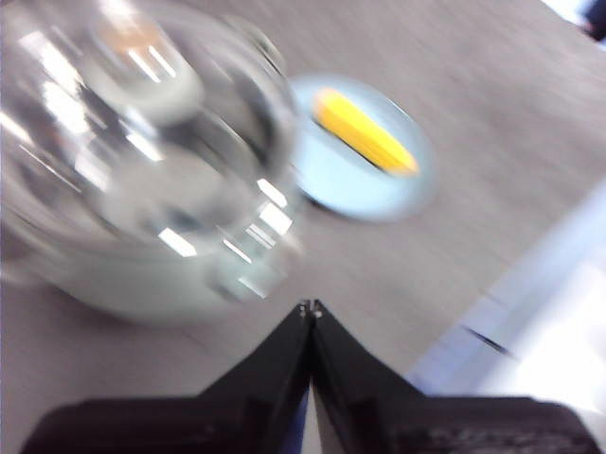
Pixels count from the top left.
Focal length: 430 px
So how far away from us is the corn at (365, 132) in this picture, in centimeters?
approx. 51.2 centimeters
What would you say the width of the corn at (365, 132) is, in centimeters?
approx. 4.3 centimeters
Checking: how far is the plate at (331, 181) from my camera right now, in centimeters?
approx. 50.6 centimeters
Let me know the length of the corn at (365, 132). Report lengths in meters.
approx. 0.152 meters
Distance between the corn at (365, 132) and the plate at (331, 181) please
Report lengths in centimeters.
approx. 7.1 centimeters
